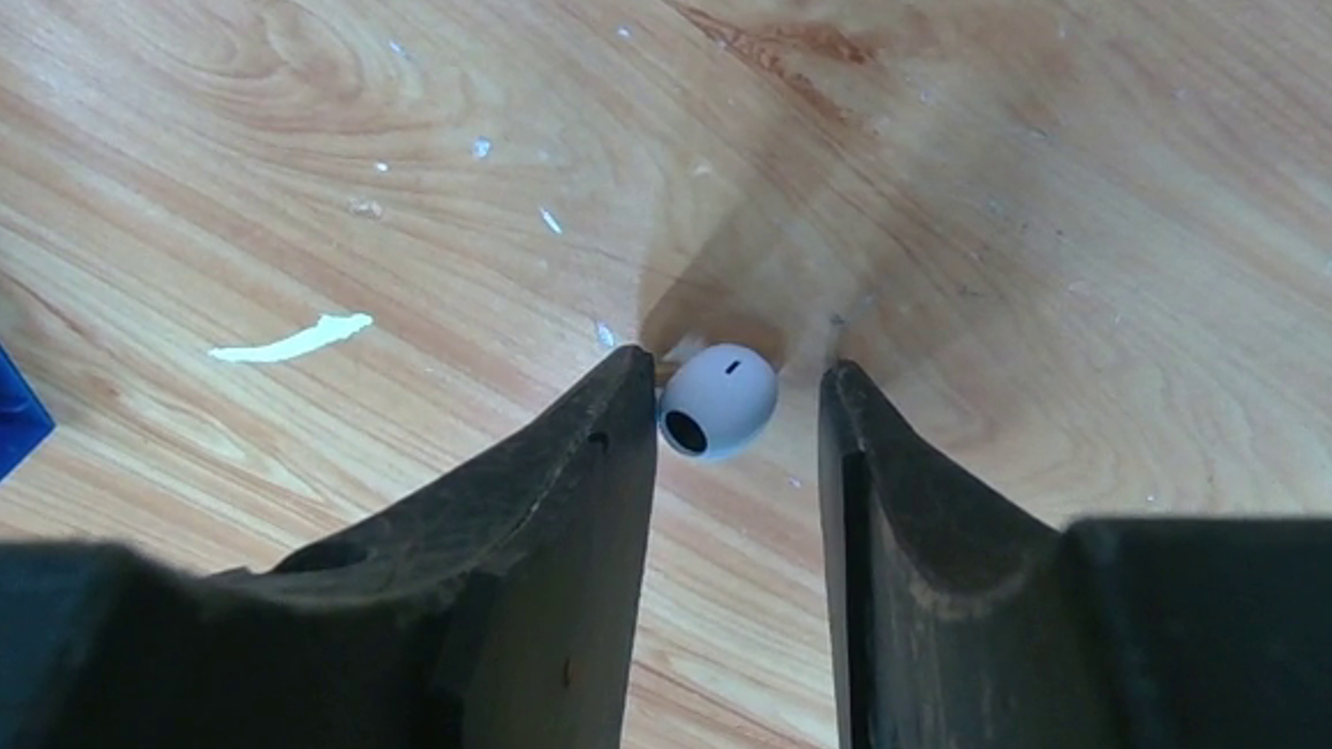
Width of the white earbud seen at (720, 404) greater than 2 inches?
Nope.

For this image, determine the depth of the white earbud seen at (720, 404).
~5.7 inches.

